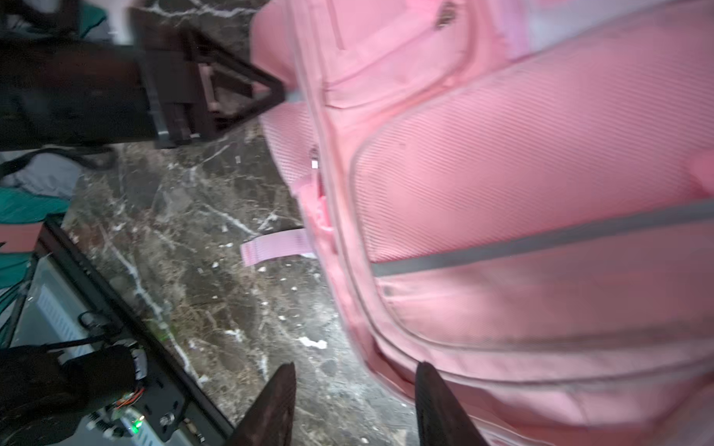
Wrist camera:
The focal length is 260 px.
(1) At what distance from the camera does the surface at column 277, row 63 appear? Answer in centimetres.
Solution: 23.8 centimetres
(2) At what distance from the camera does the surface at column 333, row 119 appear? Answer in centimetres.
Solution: 20.1 centimetres
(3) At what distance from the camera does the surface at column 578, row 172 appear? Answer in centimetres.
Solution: 14.5 centimetres
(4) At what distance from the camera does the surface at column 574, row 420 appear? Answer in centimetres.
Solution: 15.1 centimetres
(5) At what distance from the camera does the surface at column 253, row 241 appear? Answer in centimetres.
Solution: 29.6 centimetres
